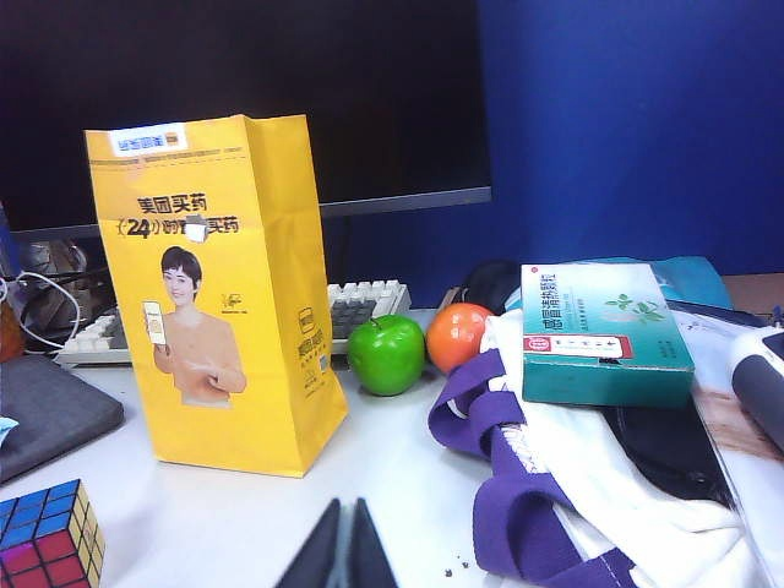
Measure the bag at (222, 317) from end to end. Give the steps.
Actual size ≈ 27.6 cm
Edge pixels: (195, 122), (244, 469)
Apparent size = √((244 - 195)² + (469 - 122)²) = 350 px
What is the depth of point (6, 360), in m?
0.73
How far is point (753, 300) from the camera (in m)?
0.61
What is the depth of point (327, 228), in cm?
74.2
